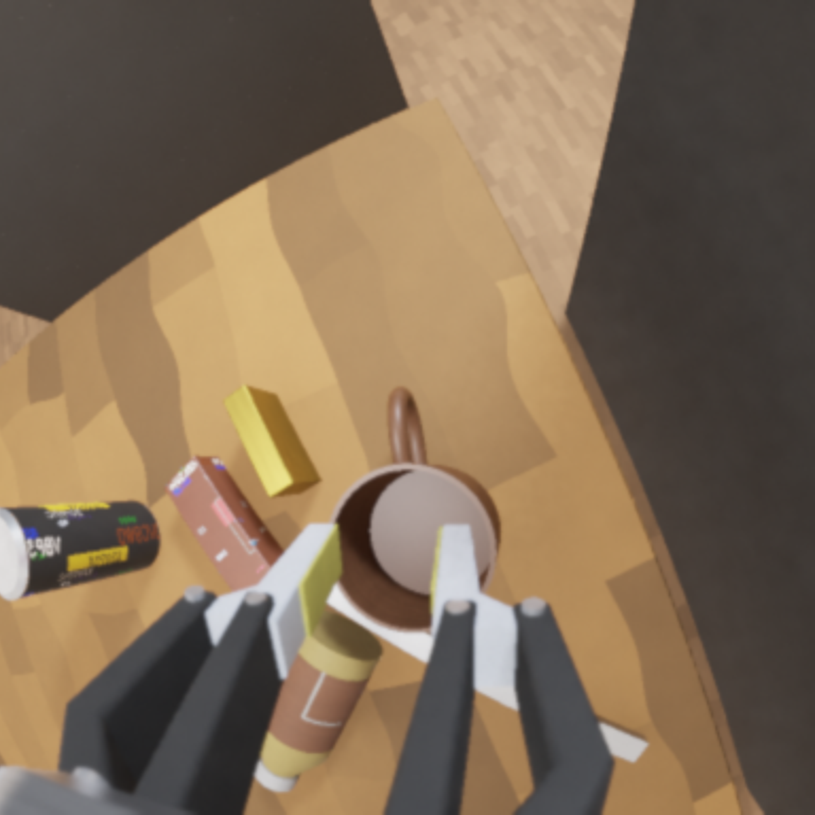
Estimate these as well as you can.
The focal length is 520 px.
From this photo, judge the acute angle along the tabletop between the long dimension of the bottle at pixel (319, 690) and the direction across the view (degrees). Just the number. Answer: 63
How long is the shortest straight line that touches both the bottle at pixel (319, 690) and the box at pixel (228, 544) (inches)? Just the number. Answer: 0.5
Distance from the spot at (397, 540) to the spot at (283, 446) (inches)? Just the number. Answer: 3.5
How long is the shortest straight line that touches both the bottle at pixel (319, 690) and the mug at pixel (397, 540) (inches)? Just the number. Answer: 1.4
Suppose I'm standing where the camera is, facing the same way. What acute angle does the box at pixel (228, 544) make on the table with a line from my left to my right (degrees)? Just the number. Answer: 50
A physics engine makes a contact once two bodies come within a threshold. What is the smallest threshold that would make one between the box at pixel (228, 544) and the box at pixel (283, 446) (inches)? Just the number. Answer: 1.4
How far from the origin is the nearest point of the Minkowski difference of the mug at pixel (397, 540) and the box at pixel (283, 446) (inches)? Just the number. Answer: 1.4
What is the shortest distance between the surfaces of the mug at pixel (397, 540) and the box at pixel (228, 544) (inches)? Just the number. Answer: 1.9
